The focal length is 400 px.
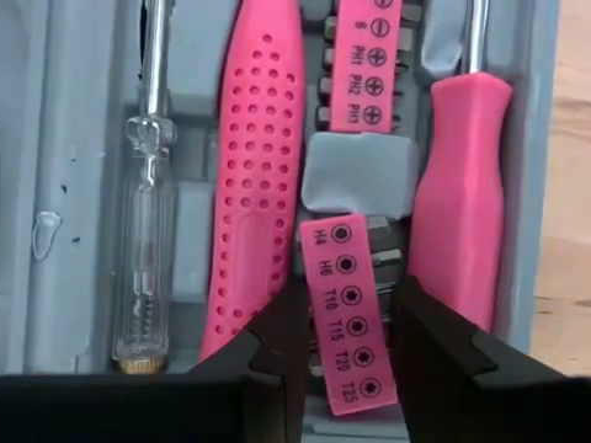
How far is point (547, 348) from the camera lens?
126 millimetres

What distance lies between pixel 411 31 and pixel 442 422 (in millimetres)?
90

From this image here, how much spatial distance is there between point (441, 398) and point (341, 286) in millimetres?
35

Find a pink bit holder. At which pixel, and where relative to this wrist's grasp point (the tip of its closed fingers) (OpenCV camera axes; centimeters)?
[342, 313], offset (-0.3, 0.3, -1.3)

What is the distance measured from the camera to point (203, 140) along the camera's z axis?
10.8 centimetres

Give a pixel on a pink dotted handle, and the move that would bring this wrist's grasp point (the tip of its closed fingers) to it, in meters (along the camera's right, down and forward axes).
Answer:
[251, 172], offset (-0.024, -0.031, -0.014)

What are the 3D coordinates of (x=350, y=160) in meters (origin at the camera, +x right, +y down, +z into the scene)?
(0.013, -0.015, 0.097)

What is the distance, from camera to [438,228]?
3.67 inches

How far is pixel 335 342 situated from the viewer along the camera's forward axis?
0.312 ft

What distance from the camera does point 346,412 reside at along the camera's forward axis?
0.312 ft

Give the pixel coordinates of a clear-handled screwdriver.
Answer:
(147, 234)

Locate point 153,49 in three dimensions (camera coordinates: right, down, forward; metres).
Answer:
(-0.034, -0.041, 0.097)

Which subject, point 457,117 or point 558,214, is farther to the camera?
point 558,214

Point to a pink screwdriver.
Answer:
(462, 196)

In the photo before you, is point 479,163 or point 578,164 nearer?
point 479,163

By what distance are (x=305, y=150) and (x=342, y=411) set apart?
65 mm

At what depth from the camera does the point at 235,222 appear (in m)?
0.10

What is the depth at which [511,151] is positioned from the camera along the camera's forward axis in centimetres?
9.4

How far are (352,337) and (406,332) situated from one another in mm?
17

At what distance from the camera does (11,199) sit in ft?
0.38

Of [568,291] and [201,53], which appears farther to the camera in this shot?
[568,291]
